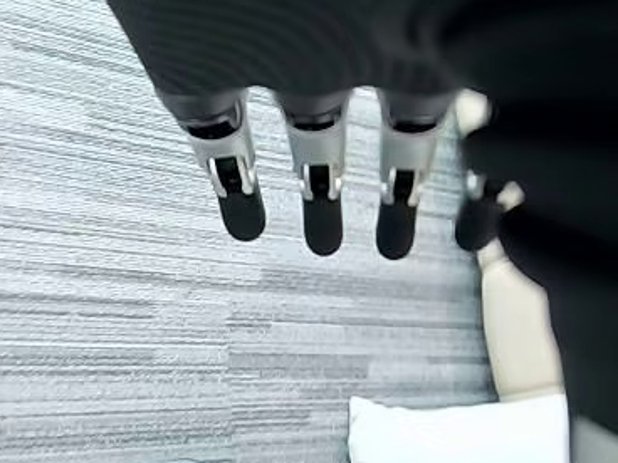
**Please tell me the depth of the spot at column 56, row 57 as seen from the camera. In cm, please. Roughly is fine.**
Approx. 76 centimeters.

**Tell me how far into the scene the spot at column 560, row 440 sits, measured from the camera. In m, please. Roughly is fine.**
Approx. 0.43 meters.

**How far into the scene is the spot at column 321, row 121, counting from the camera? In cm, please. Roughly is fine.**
Approx. 13 centimeters.

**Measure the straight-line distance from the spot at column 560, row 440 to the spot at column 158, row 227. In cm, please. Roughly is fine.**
Approx. 53 centimeters.

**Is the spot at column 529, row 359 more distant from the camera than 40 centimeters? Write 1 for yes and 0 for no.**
1

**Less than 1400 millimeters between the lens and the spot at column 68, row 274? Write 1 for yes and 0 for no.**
1

